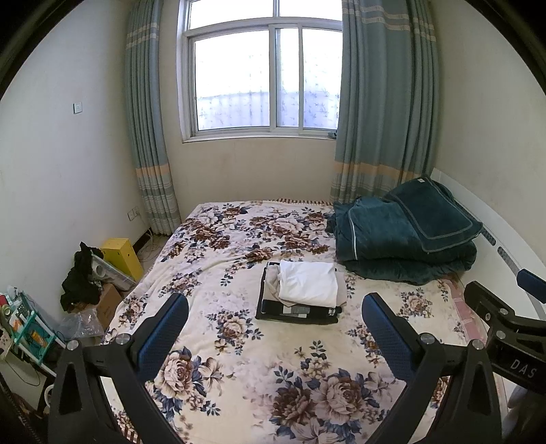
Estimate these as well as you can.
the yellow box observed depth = 139.0 cm
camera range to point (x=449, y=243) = 73.4 cm
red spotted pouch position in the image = no red spotted pouch visible
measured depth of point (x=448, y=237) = 74.3 cm
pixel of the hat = can't see any hat
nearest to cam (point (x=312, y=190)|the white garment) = the white garment
